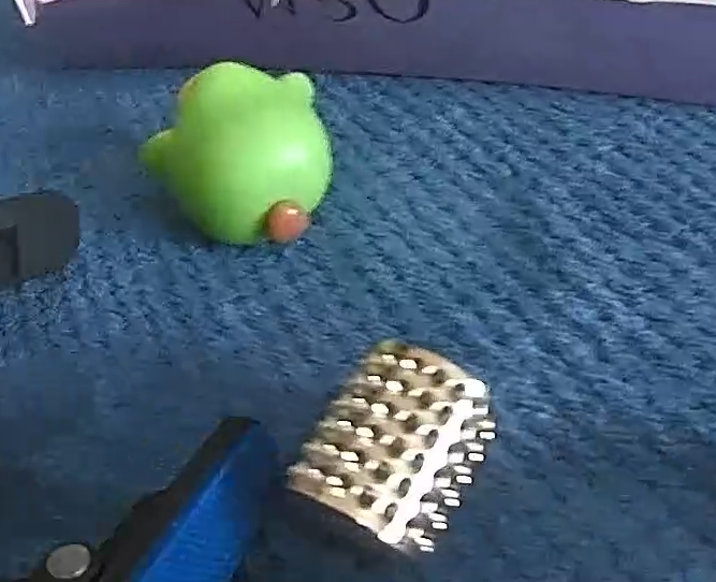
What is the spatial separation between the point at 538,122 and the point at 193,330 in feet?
0.35

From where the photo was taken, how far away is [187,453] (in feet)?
0.42

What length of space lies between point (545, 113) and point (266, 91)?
0.258 ft

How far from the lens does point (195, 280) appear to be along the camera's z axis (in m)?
0.16

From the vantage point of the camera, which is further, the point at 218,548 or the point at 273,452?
the point at 273,452

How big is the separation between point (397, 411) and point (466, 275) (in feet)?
0.16

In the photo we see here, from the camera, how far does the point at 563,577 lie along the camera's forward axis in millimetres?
98

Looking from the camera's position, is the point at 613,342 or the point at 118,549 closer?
the point at 118,549

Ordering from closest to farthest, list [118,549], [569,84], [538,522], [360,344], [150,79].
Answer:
1. [118,549]
2. [538,522]
3. [360,344]
4. [569,84]
5. [150,79]

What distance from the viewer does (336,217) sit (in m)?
0.16

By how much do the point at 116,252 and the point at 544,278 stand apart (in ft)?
0.36

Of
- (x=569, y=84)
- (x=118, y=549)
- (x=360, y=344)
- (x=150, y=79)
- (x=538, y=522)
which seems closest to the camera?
(x=118, y=549)

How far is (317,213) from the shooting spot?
16.5 centimetres

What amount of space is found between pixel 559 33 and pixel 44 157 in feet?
0.57

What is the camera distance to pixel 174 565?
8.4cm

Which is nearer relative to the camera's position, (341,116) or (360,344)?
(360,344)

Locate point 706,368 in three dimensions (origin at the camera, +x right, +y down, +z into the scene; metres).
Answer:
(0.067, 0.016, 0.115)

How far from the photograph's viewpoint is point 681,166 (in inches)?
5.97

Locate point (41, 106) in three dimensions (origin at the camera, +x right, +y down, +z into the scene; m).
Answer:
(-0.131, -0.067, 0.235)

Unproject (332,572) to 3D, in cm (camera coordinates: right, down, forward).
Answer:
(-0.7, 4.8, 10.7)

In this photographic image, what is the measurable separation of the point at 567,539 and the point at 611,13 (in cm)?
12.5

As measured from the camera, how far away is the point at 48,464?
13.2 centimetres

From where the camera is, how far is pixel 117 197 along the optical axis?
0.611 feet
